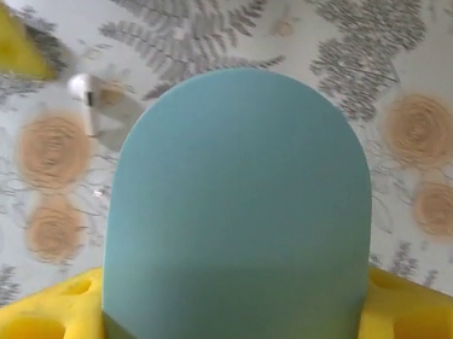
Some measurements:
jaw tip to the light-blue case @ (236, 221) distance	32 mm
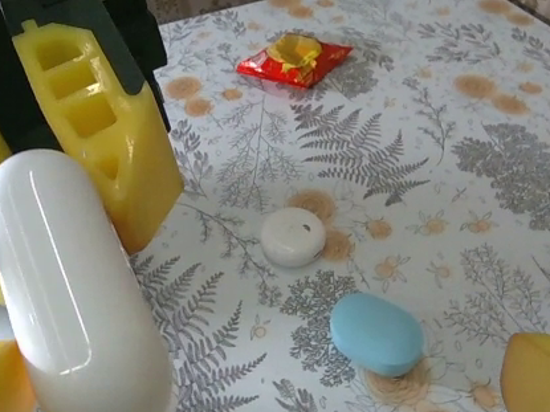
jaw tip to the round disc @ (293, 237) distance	289 mm
